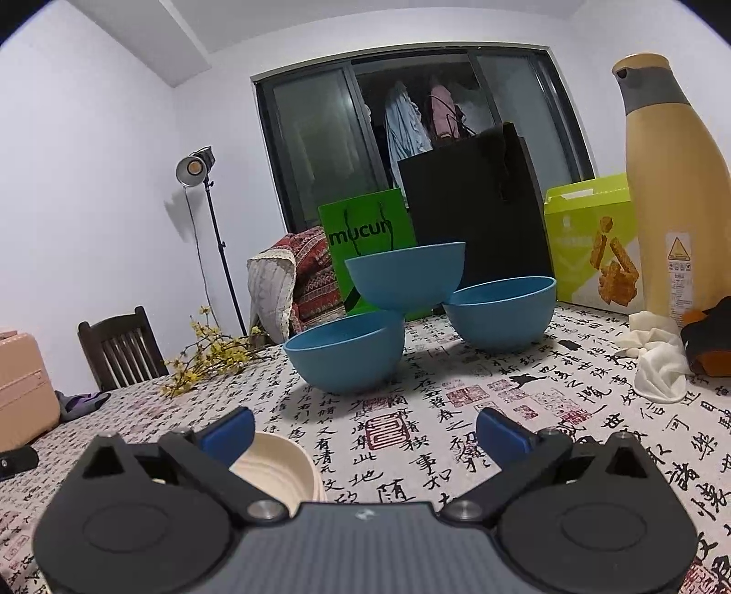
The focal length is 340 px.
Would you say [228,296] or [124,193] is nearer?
[124,193]

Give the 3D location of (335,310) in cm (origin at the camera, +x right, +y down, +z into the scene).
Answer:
(-11.7, -7.3, 126.5)

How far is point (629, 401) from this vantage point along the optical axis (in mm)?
211

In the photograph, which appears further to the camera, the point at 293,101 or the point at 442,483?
the point at 293,101

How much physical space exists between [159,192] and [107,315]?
3.121 feet

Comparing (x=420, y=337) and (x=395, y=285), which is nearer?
(x=395, y=285)

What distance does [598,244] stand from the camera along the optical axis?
0.406 meters

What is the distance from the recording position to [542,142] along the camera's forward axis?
6.963 feet

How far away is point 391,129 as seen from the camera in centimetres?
261.3

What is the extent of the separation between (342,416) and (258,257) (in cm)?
117.4

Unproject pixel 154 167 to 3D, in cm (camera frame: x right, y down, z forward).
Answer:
(-125.4, -95.7, 154.8)

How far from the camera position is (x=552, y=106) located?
6.601 feet

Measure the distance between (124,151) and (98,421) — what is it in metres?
1.502

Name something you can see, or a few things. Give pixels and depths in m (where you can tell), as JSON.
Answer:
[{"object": "tall tan bottle", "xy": [672, 183]}, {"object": "white crumpled cloth", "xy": [656, 361], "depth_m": 0.206}, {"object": "cream plate", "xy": [279, 469], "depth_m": 0.224}, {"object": "yellow-green box", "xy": [592, 242], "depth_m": 0.418}]

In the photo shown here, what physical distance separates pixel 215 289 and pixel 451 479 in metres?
1.993

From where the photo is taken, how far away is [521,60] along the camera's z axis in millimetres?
1925

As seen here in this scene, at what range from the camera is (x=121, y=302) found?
1161 mm

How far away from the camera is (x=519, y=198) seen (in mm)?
532
